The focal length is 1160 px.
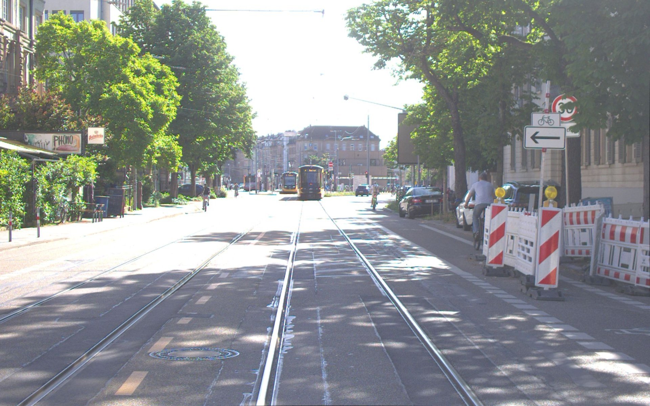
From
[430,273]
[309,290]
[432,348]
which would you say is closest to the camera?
[432,348]

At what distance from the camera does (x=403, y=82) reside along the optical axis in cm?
6209

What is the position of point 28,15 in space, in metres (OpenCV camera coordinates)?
(-15.81, -9.82, 62.37)

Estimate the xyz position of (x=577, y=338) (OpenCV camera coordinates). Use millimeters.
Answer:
(2528, 1375, 11522)

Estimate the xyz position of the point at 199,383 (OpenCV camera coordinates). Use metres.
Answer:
(-0.93, 1.39, 8.78)

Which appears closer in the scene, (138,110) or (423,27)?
(423,27)

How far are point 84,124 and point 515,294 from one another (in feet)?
134

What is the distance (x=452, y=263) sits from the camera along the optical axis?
883 inches

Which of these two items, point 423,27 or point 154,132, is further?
point 154,132

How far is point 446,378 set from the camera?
9114mm

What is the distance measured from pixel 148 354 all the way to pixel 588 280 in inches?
430

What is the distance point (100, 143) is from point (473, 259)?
33332 millimetres

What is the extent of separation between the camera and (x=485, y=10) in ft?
89.7

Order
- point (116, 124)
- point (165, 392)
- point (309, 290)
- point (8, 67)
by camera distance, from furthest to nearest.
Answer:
point (8, 67)
point (116, 124)
point (309, 290)
point (165, 392)

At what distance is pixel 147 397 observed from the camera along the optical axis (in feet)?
26.8

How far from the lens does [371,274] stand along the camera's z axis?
63.2ft

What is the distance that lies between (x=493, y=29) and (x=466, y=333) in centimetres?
1778

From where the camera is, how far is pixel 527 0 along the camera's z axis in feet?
81.0

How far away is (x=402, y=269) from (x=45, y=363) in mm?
11370

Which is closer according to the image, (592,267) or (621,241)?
(621,241)

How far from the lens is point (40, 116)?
53453mm

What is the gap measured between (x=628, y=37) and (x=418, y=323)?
9.12 meters

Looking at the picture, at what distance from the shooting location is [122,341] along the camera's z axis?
11.1 meters
